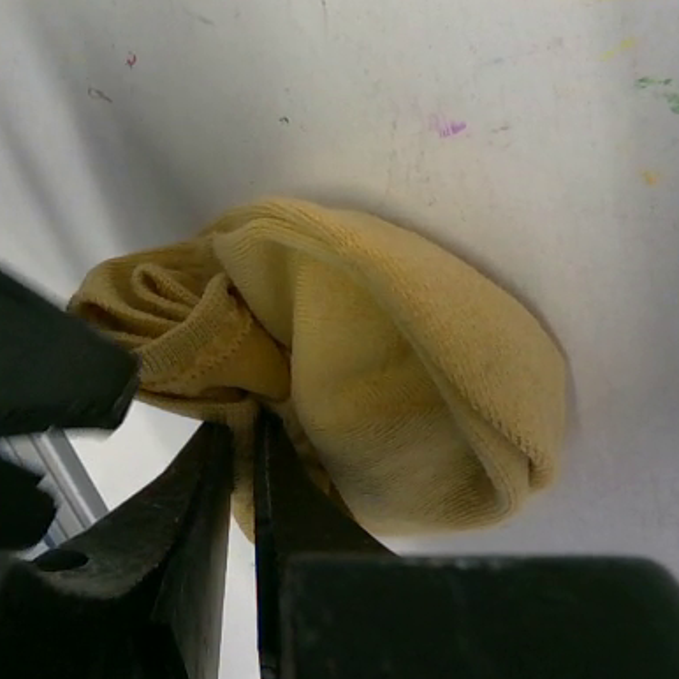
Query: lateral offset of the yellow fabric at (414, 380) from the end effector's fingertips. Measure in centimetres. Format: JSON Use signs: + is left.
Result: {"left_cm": -2.9}
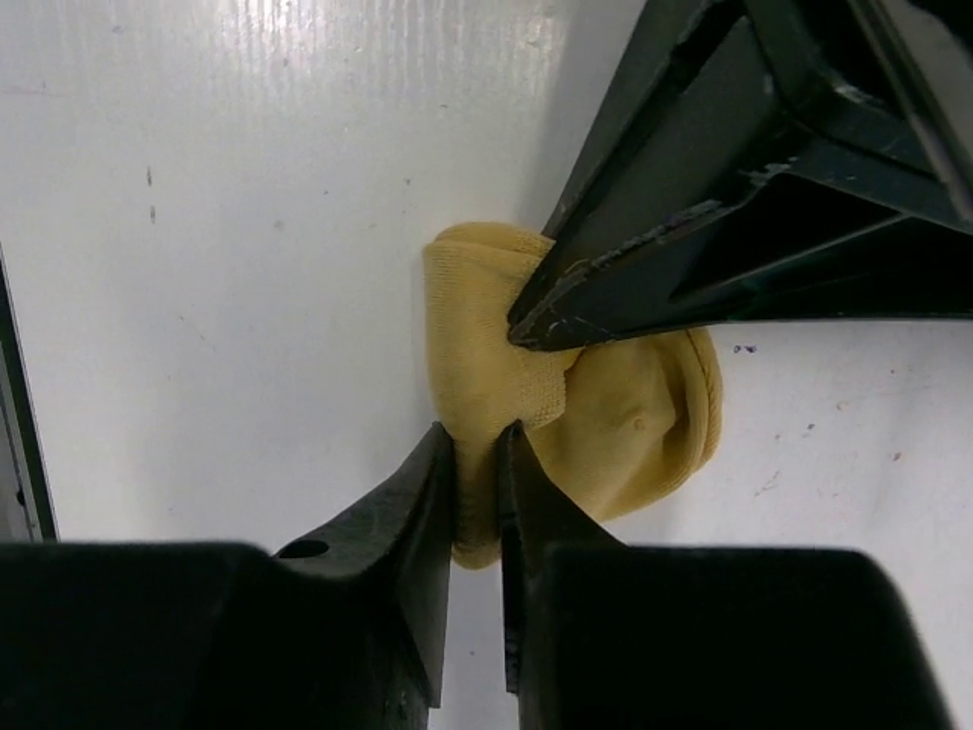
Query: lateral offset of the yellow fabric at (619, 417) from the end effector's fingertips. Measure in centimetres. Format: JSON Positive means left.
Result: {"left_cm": -3.4}
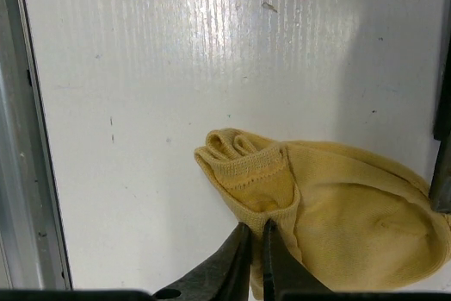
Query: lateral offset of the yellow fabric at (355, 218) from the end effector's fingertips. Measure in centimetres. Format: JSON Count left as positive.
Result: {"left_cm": -4.3}
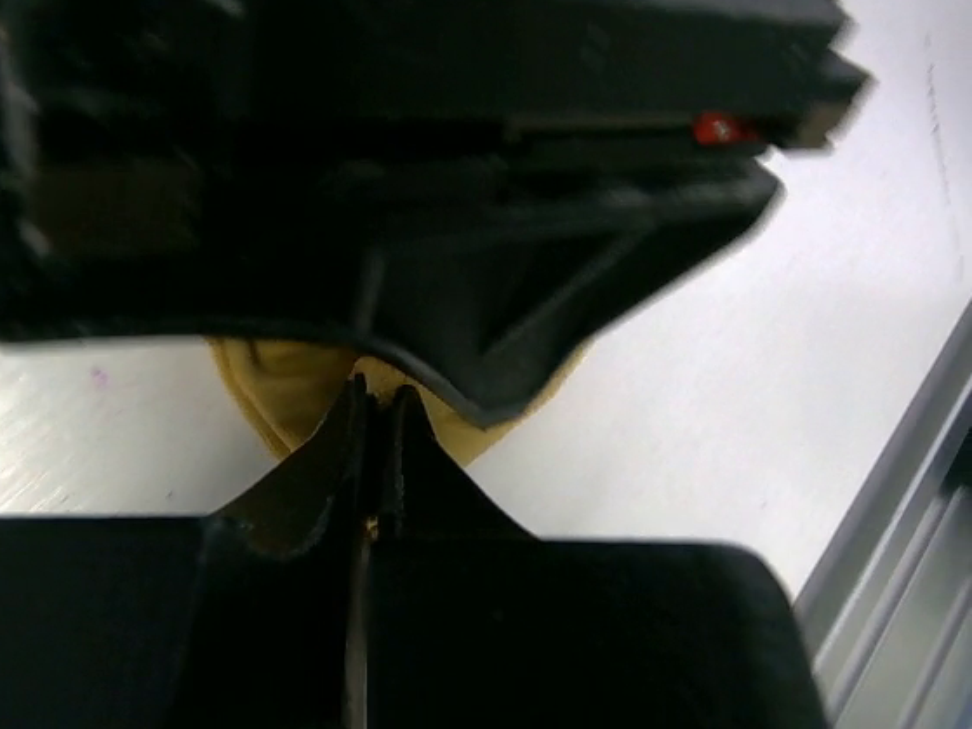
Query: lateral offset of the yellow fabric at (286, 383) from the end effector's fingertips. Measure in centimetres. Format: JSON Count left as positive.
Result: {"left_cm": 2.1}
